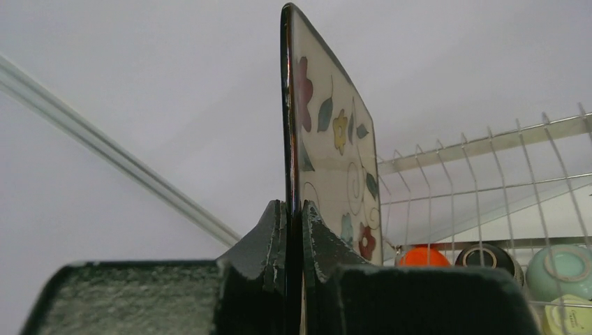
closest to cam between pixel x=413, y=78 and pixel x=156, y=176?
pixel x=413, y=78
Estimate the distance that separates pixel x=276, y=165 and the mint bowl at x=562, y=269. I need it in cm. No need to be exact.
51
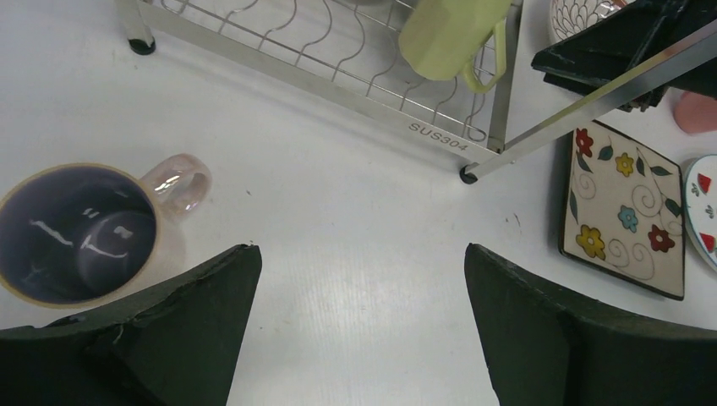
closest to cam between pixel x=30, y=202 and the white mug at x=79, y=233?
pixel x=30, y=202
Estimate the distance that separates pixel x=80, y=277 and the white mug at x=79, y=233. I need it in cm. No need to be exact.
4
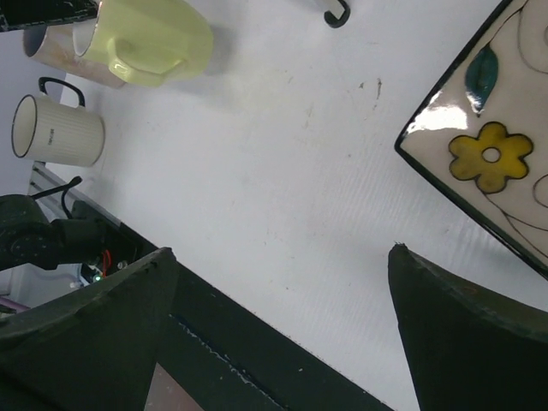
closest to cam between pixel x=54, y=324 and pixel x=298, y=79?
pixel x=54, y=324
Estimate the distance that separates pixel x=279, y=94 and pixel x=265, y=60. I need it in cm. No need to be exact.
4
